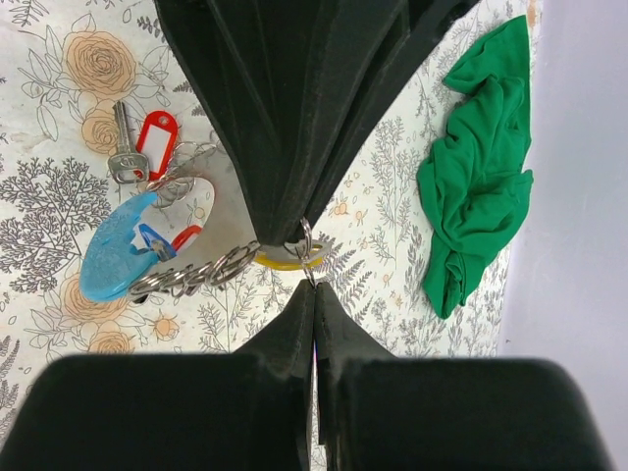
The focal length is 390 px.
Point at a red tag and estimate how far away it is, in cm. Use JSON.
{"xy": [160, 130], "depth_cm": 26.0}
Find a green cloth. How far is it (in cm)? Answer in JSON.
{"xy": [474, 186], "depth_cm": 46.3}
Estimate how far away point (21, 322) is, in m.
0.230
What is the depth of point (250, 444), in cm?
3.4
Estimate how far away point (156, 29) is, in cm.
25.0
